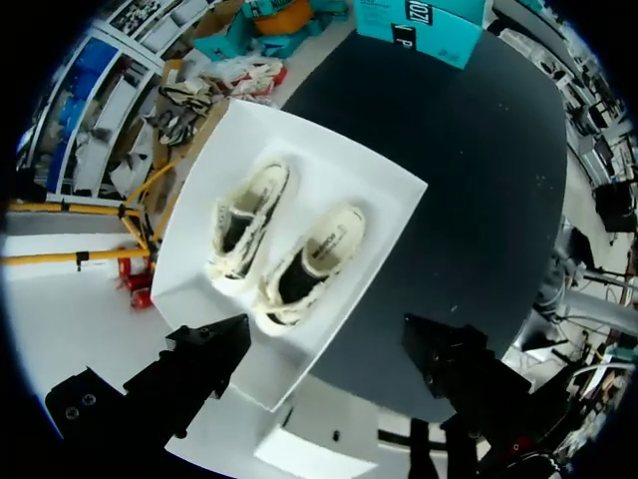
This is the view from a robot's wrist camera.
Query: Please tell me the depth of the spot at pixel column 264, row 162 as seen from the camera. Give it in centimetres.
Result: 36.6
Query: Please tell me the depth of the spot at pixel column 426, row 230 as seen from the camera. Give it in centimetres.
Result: 33.0
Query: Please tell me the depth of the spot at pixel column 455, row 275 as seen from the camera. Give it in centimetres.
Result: 32.0
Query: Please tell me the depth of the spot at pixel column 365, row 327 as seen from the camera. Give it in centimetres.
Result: 35.2
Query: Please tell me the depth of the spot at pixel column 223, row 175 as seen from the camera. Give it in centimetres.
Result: 32.2
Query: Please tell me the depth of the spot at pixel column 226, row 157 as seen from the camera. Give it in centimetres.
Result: 30.1
